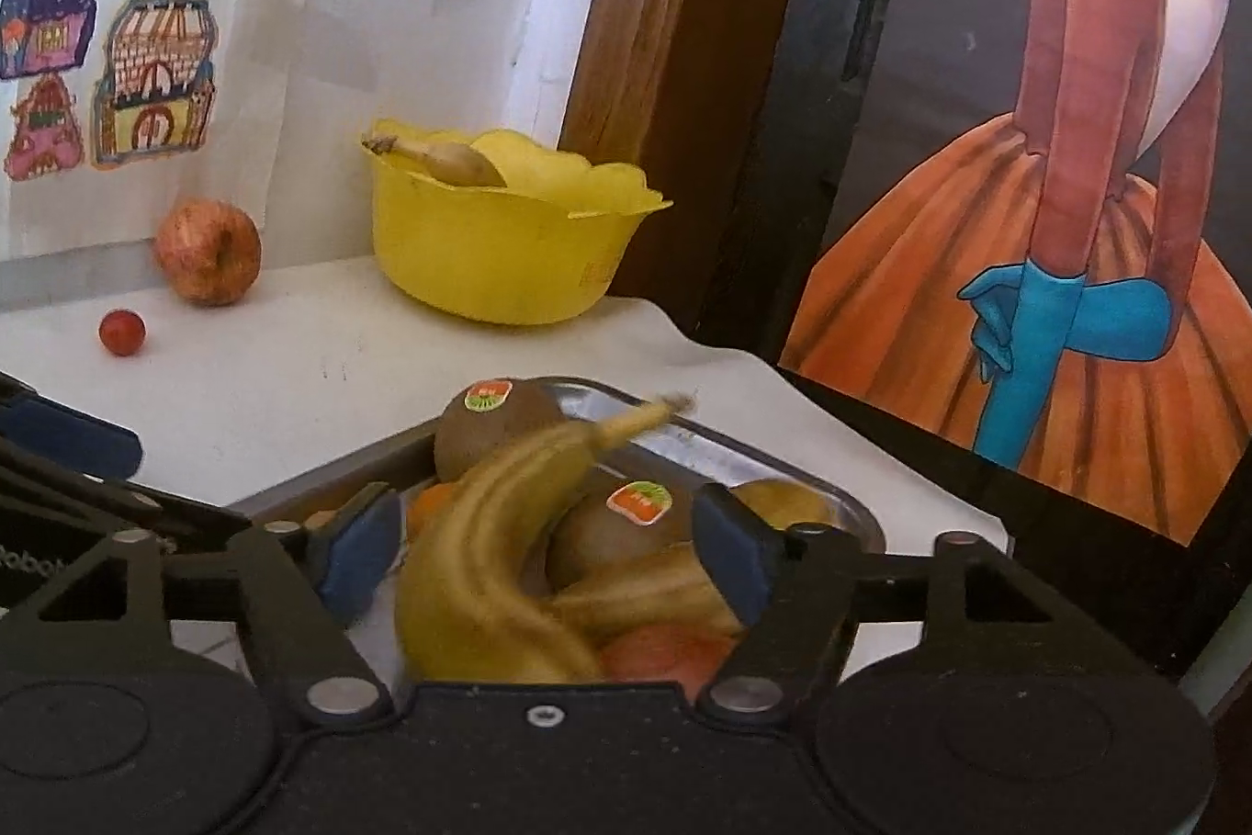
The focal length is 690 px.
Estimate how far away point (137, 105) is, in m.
0.335
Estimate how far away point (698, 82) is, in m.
0.548
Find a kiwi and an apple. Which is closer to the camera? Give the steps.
Kiwi: pixel (490, 413), depth ≈ 27.5 cm
Apple: pixel (208, 248), depth ≈ 36.1 cm
Comparison: 27.5 < 36.1
Closer: kiwi
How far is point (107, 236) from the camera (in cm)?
35.4
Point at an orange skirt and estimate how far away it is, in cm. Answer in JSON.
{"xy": [949, 214], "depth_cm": 59.8}
